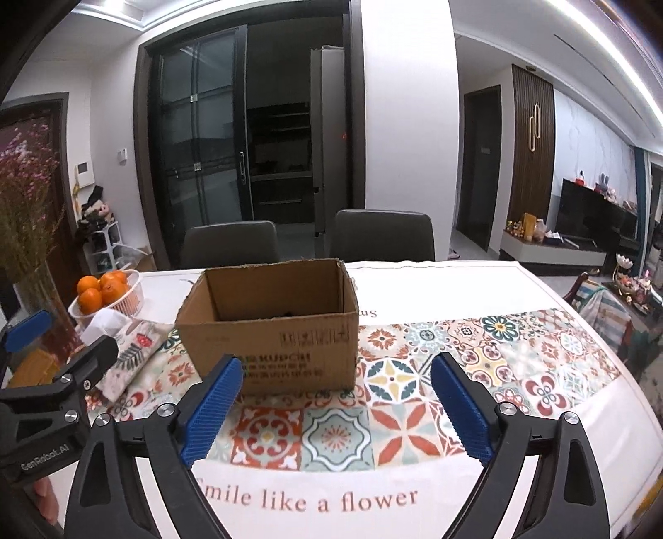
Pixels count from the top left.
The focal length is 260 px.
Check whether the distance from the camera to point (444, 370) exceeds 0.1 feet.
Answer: yep
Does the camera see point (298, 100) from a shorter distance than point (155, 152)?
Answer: nope
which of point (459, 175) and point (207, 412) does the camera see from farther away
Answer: Point (459, 175), it's more distant.
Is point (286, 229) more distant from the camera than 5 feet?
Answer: yep
